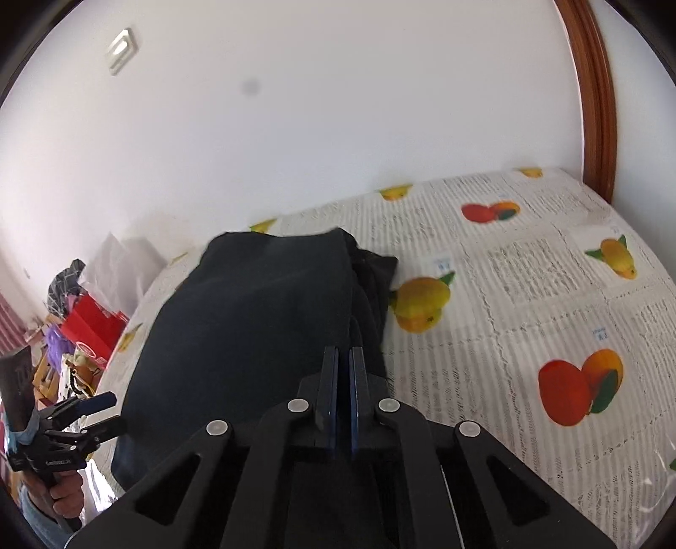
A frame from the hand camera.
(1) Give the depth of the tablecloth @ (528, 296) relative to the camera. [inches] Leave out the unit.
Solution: 7.2
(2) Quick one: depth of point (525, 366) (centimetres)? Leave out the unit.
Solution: 14.8
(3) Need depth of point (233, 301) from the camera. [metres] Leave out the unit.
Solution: 0.202
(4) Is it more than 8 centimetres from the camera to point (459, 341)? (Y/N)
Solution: Y.
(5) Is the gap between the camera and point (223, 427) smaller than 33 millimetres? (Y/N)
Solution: N.
